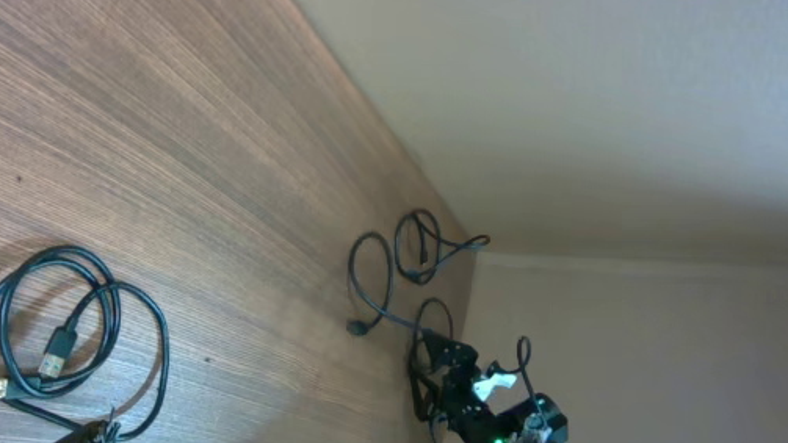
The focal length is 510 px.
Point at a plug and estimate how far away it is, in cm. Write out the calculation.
Position in the image: (65, 335)
Endpoints: (45, 376), (68, 328)
Size in pixels = sqrt((68 - 45)^2 + (376 - 328)^2) = 53 px
Physical size: about 3.3 cm
Distance from the camera = focal length * physical size / size in pixels = 510 * 3.3 / 53 = 31.8 cm
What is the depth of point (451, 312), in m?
0.963
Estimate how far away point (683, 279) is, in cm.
84.5
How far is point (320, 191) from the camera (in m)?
0.598
